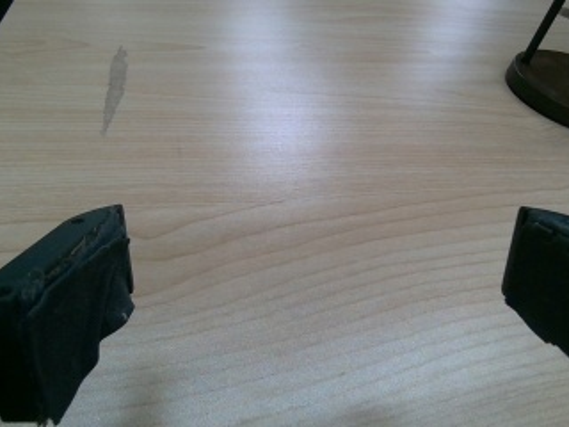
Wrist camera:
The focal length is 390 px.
[request] I want to know how far the spot at pixel (368, 111) is from the camera. Measure in cm. Answer in JSON.
[reply] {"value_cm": 23.0}
[request] How far off is the spot at pixel (310, 395) from whoever took this picture, in cm? Answer in JSON.
[reply] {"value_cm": 11.4}
[request] Give me the depth of the spot at pixel (164, 93). Measure in cm. Answer in JSON.
[reply] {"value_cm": 21.2}
